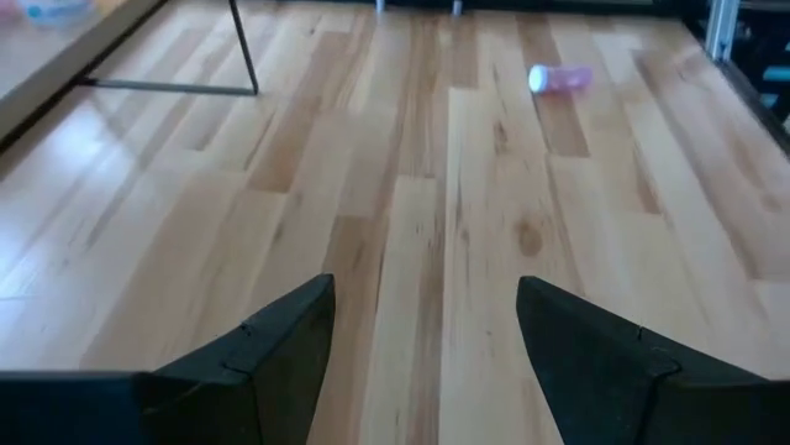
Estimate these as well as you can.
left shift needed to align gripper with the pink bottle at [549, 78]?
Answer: No.
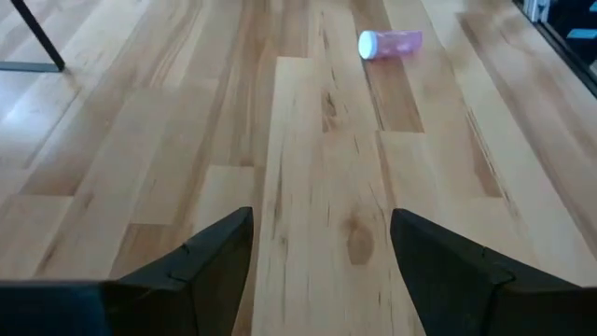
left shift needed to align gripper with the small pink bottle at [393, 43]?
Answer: No.
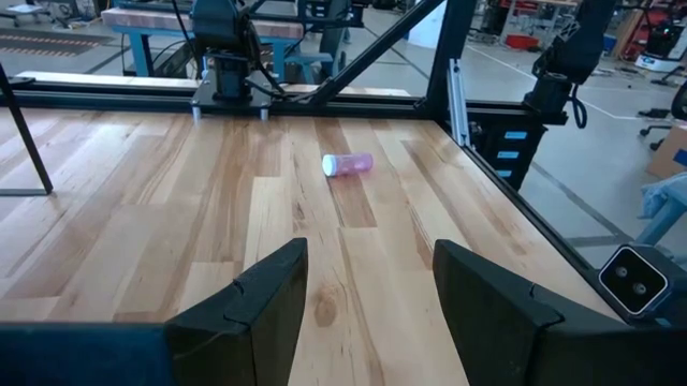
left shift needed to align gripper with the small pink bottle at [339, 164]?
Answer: Yes.
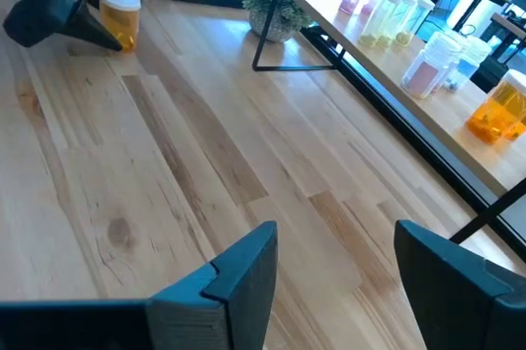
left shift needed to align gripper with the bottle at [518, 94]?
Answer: No.
